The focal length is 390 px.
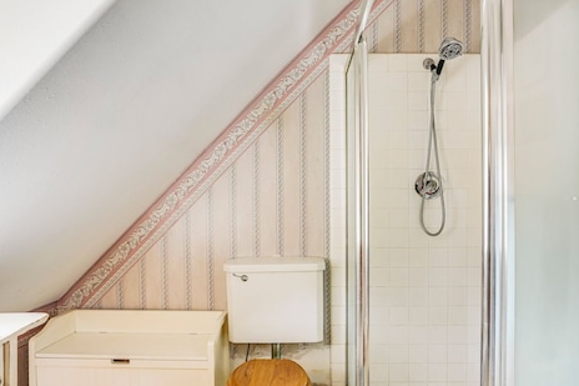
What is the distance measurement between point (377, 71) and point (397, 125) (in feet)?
1.03

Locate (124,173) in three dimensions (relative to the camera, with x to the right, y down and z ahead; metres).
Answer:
(-0.67, -0.08, 1.62)

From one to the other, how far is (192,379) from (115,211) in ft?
2.86

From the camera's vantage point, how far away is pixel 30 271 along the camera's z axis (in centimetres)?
171

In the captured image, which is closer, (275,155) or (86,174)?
(86,174)

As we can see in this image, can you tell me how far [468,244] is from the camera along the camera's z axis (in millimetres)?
2062

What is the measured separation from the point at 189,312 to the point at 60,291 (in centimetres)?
71

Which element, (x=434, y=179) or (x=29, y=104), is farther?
(x=434, y=179)

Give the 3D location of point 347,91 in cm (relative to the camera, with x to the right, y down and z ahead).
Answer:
(32, -55, 215)

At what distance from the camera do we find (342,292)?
2.16 meters

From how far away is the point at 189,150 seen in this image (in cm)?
203

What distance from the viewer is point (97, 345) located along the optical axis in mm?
1948

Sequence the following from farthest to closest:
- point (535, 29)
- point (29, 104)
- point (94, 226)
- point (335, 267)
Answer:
point (335, 267) → point (94, 226) → point (535, 29) → point (29, 104)

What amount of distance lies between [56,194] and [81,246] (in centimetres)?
65

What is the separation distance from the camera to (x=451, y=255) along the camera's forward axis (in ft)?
6.78

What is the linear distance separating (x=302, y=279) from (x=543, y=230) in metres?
1.16

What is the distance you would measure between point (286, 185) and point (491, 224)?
1.29 m

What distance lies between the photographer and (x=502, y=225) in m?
1.07

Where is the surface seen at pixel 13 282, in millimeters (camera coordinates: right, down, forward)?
(-1172, 386, 1670)

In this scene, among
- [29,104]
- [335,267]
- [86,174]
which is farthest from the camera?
[335,267]

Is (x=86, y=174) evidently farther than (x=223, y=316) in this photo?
No

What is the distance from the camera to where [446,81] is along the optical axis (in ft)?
6.85

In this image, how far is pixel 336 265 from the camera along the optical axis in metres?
2.16
